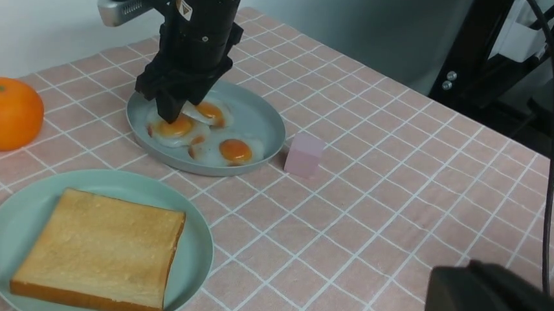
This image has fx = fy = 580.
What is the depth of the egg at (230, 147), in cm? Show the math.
Physical span: about 9.3 cm
Edge pixels: (189, 147), (264, 147)
Apparent span = 264 - 189 = 75 px
Distance from the camera = focal length * physical span / apparent span = 580 * 9.3 / 75 = 71.9 cm
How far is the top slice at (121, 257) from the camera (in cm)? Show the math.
Physical span: about 11.2 cm
Edge pixels: (37, 240), (169, 268)
Apparent span = sqrt((169 - 37)^2 + (268 - 240)^2) = 135 px
Distance from the camera = focal length * physical span / apparent span = 580 * 11.2 / 135 = 48.1 cm
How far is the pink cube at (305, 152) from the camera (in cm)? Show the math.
Physical span: about 5.2 cm
Edge pixels: (298, 175), (311, 136)
Apparent span = sqrt((311 - 298)^2 + (175 - 136)^2) = 41 px
Distance from the camera = focal length * physical span / apparent span = 580 * 5.2 / 41 = 73.6 cm
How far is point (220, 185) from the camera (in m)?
0.66
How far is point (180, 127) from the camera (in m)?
0.66
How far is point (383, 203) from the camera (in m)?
0.69
